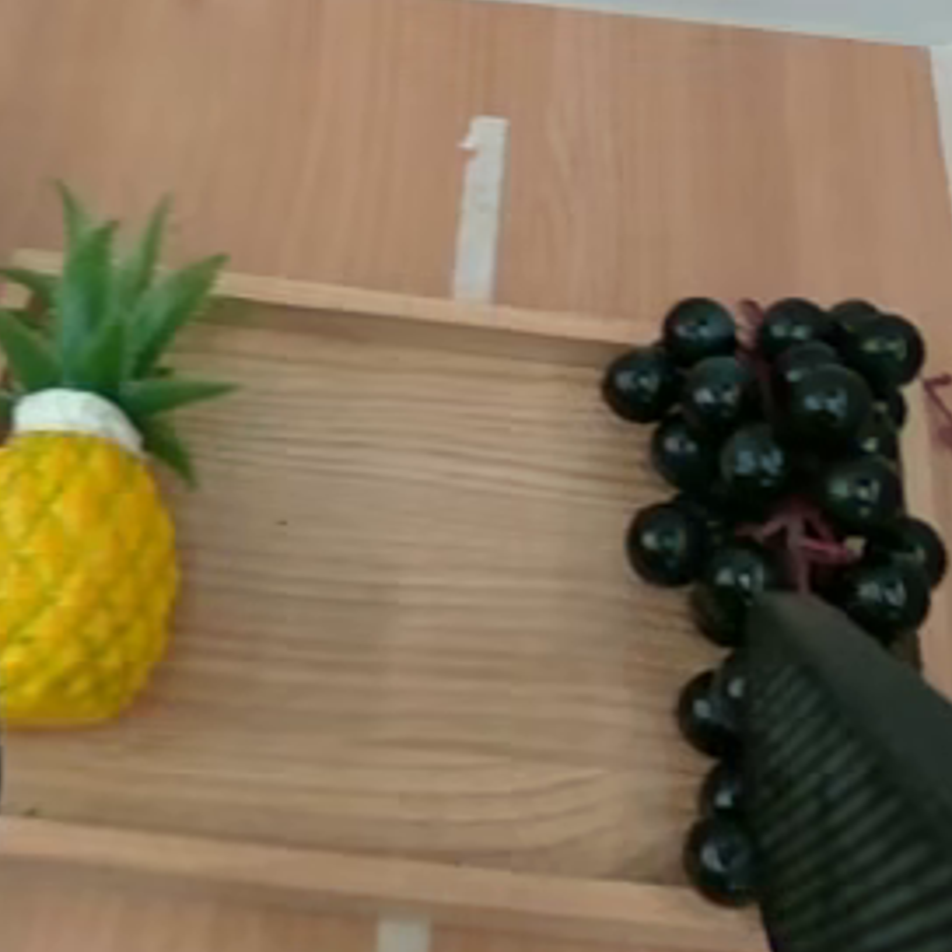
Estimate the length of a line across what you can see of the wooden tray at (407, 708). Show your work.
Actual size ≈ 15.9 cm
Edges: (374, 907), (449, 303)
Apparent size = sqrt((449 - 374)^2 + (907 - 303)^2) = 609 px
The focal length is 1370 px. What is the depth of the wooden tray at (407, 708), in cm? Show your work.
Distance from the camera = focal length * actual size / apparent size = 1370 * 15.9 / 609 = 35.8 cm
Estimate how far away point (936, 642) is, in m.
0.343
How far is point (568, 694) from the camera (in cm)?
34.2
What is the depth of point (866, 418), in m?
0.328
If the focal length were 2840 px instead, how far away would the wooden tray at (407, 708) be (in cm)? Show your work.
Distance from the camera = focal length * actual size / apparent size = 2840 * 15.9 / 609 = 74.1 cm
